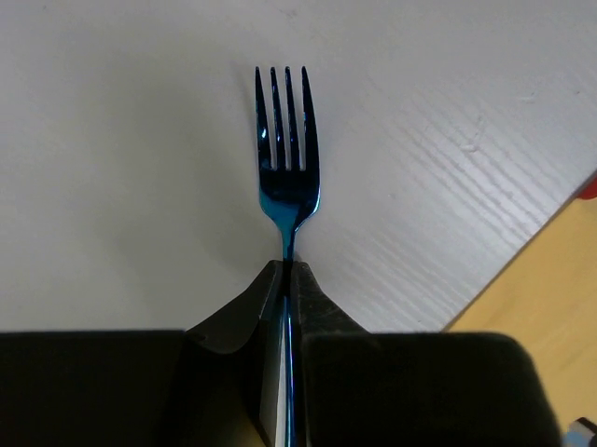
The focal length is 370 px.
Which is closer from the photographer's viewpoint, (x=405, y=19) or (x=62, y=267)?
(x=405, y=19)

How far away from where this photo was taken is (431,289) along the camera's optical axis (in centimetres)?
14.4

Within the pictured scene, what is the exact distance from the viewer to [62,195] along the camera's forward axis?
0.153m

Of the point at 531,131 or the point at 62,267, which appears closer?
the point at 531,131

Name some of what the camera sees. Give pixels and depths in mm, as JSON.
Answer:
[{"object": "yellow mat", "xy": [546, 298], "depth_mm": 140}, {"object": "shiny blue fork", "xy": [288, 186], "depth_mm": 134}]

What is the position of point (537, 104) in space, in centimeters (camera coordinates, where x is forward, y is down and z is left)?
(12.6, -4.3, -8.3)

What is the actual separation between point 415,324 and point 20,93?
7.27 inches

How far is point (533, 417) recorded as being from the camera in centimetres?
2.9

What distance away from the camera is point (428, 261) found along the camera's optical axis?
0.142 meters

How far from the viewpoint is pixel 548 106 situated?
126 millimetres

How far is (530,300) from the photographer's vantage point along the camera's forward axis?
0.141 metres

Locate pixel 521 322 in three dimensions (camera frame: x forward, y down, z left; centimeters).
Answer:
(14.3, 3.7, -8.7)

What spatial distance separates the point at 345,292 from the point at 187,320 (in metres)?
0.070

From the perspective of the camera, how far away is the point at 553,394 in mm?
148

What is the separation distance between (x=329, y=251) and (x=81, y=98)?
115 mm

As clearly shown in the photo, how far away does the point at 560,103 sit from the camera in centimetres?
12.6

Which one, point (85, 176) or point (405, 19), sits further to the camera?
point (85, 176)

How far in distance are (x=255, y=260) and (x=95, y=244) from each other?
0.070 meters
